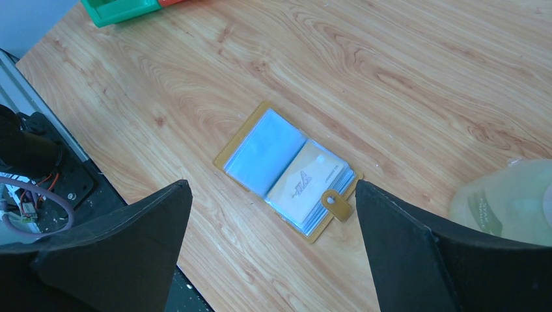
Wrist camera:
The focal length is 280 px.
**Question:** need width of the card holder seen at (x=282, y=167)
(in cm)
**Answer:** 9.5 cm

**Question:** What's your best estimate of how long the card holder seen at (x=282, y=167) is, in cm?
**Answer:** 16.5 cm

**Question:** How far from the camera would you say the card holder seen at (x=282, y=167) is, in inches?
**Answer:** 13.5 in

